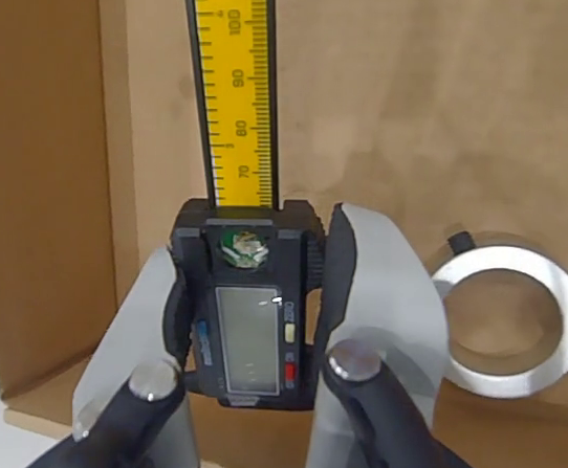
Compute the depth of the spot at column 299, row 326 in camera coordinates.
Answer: approximately 12.2 cm
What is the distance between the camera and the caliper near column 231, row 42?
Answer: approximately 9.9 cm
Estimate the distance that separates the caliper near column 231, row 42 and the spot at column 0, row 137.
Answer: approximately 10.5 cm
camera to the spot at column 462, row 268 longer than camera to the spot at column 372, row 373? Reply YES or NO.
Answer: YES
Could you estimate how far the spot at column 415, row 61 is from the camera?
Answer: approximately 16.4 cm
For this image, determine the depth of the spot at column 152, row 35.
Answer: approximately 19.1 cm
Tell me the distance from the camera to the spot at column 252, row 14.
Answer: approximately 9.7 cm
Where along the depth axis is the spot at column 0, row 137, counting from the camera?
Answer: approximately 16.2 cm
